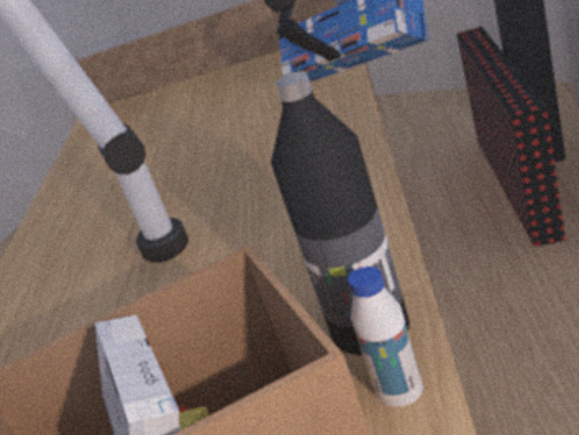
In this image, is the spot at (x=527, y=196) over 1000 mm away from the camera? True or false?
true

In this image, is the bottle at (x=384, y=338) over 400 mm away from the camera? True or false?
true

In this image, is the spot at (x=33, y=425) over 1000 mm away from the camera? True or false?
false

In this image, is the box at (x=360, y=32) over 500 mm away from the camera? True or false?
true

